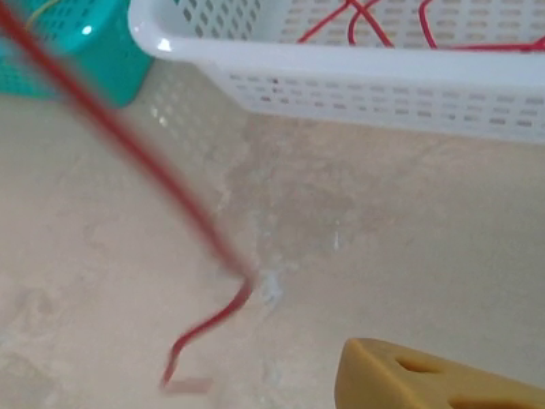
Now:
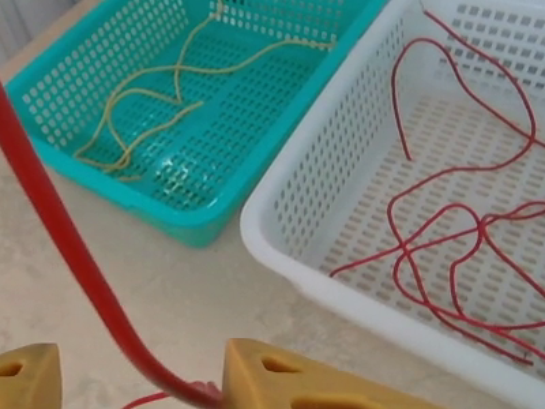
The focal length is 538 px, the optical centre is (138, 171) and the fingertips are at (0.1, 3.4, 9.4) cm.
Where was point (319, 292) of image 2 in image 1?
[241, 60]
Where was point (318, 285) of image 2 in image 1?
[244, 56]
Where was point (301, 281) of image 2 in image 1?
[219, 59]
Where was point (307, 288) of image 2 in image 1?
[227, 63]
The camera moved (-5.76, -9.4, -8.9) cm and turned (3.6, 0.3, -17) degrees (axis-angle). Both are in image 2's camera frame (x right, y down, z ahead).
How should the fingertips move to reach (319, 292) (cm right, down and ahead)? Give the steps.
In image 1: (241, 60)
Lens distortion: small
Corrected for the turn = (241, 60) rotated by (-3.6, -0.3, 17) degrees = (260, 128)
Shift in y = 128 - 292 = -164 px
Pixels from centre = 128 - 171 = -43 px
Depth = (focal length * move down - pixels from centre * move ahead) / shift = (538 * (-9.4) - (-43) * (-8.9)) / (-164) = (-5057.2 - 382.7) / (-164) = -5439.9 / (-164) = 33.2 cm
Right of the camera = (x - centre x) * depth / focal length = (319 - 138) * 33.2 / 538 = 11.2 cm
Down from the camera = (y - centre y) * depth / focal length = (292 - 171) * 33.2 / 538 = 7.5 cm
Offset = (right, down, depth) - fingertips = (11.2, 7.5, 33.2) - (0.1, 3.4, 9.4) = (11.1, 4.1, 23.8) cm
Between the fingers? no
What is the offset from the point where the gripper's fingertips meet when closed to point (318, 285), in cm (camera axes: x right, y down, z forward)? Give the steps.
In image 1: (244, 56)
Lens distortion: small
Corrected for the turn = (244, 56) rotated by (-3.6, -0.3, 17) degrees = (264, 126)
Shift in y = 126 - 285 = -159 px
Pixels from centre = 126 - 171 = -45 px
Depth = (focal length * move down - pixels from centre * move ahead) / shift = (538 * (-9.4) - (-45) * (-8.9)) / (-159) = (-5057.2 - 400.5) / (-159) = -5457.7 / (-159) = 34.3 cm
Right of the camera = (x - centre x) * depth / focal length = (318 - 138) * 34.3 / 538 = 11.5 cm
Down from the camera = (y - centre y) * depth / focal length = (285 - 171) * 34.3 / 538 = 7.3 cm
Offset = (right, down, depth) - fingertips = (11.5, 7.3, 34.3) - (0.1, 3.4, 9.4) = (11.4, 3.9, 24.9) cm
Between the fingers? no
